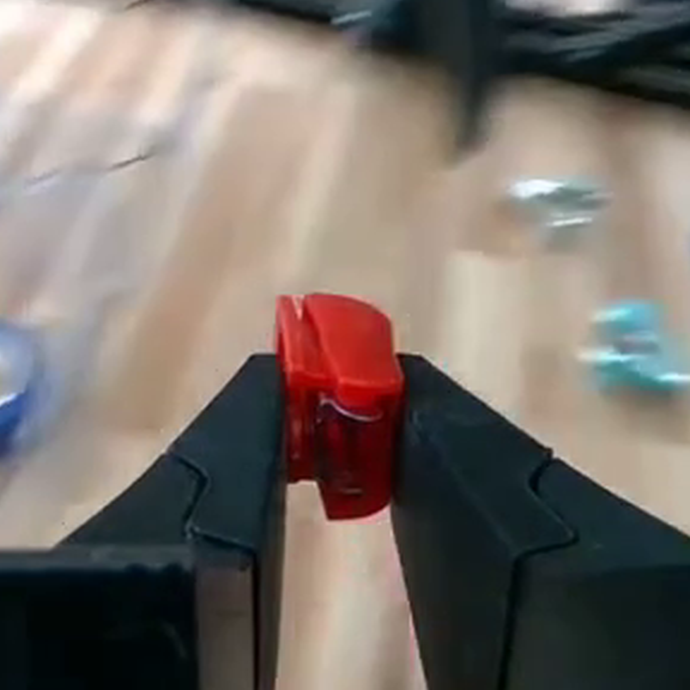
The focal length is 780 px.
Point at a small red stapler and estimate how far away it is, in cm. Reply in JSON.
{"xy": [334, 403], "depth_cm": 9.5}
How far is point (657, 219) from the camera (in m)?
0.524
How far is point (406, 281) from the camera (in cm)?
46.1
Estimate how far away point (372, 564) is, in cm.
34.8
